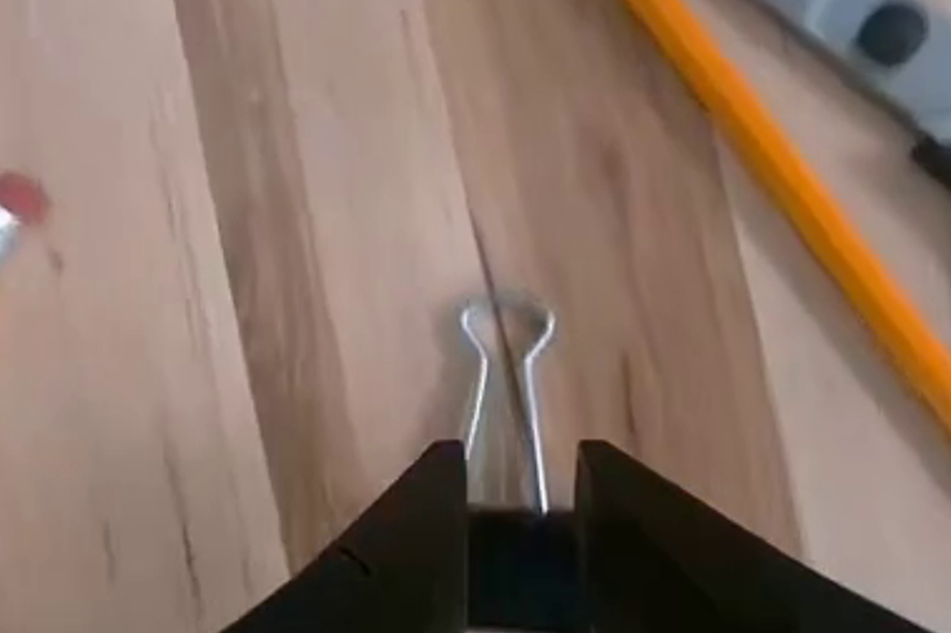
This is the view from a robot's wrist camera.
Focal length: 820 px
The sideways and vertical offset from the gripper's axis to the pencil @ (18, 202) is 8.7 cm left and 2.7 cm up.
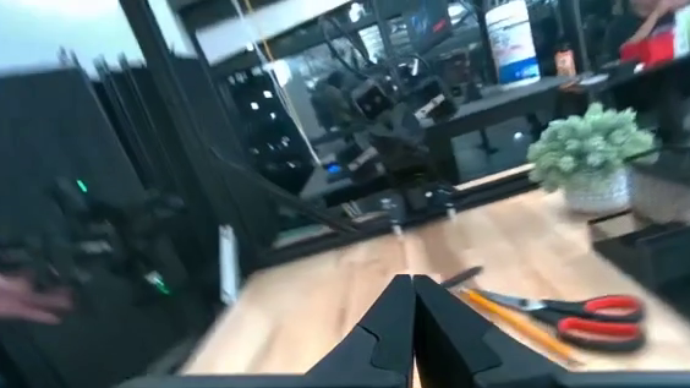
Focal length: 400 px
The sideways and vertical offset from the gripper's axis to the pencil @ (520, 323) is 12.5 cm right and 17.1 cm down.
